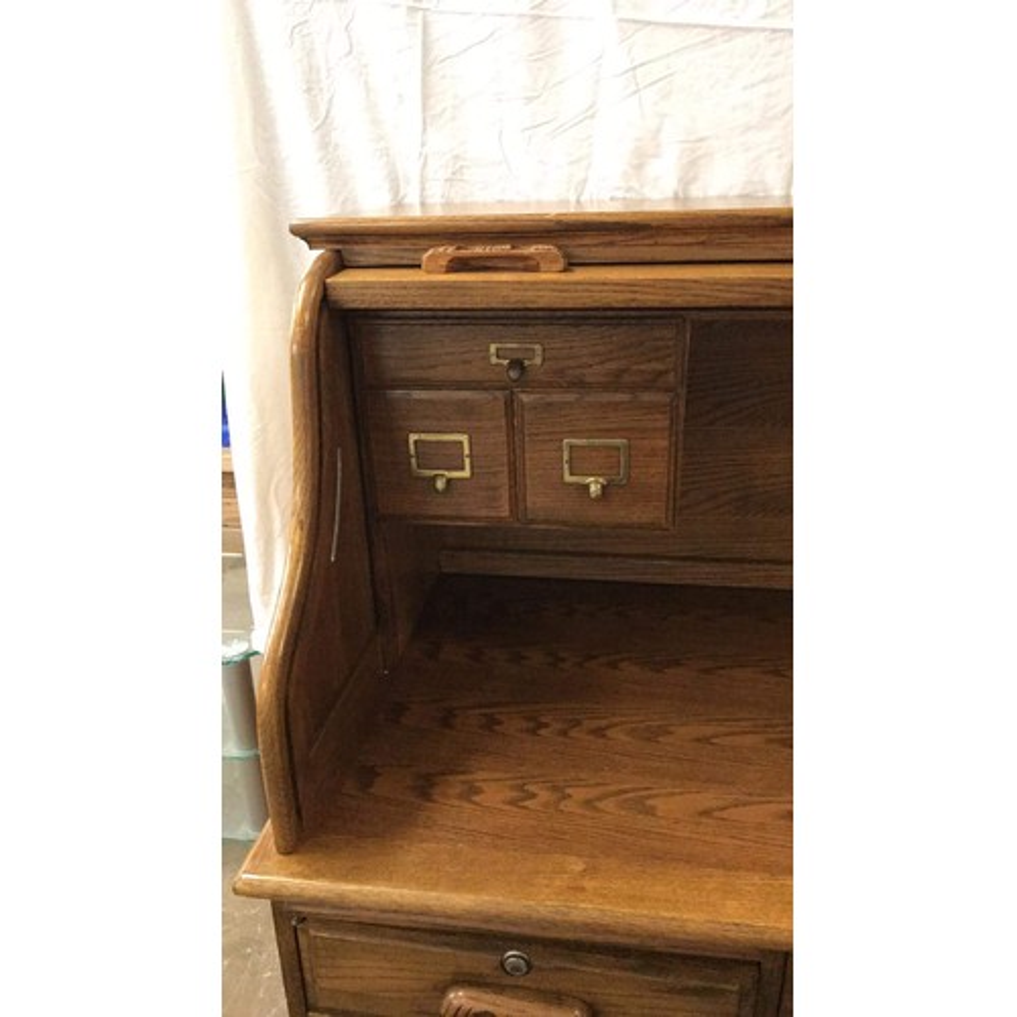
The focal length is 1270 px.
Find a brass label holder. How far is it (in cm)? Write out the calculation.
Position in the image: (594, 481)
Endpoints: (562, 462), (627, 466)
Apparent size = sqrt((627 - 562)^2 + (466 - 462)^2) = 65 px
True size: about 6.2 cm
Distance = focal length * true size / apparent size = 1270 * 6.2 / 65 = 121.1 cm
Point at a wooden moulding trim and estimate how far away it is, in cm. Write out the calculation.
Position in the image: (295, 560)
Endpoints: (275, 845), (320, 255)
Apparent size = sqrt((320 - 275)^2 + (845 - 255)^2) = 592 px
True size: about 53.2 cm
Distance = focal length * true size / apparent size = 1270 * 53.2 / 592 = 114.1 cm
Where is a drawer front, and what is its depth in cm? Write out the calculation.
Position in the image: (521, 352)
Endpoints: (363, 352), (680, 352)
Apparent size = 680 - 363 = 317 px
True size: about 29.9 cm
Distance = focal length * true size / apparent size = 1270 * 29.9 / 317 = 119.8 cm
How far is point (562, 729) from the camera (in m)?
1.290
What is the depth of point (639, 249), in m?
1.166
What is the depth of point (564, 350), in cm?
118.9
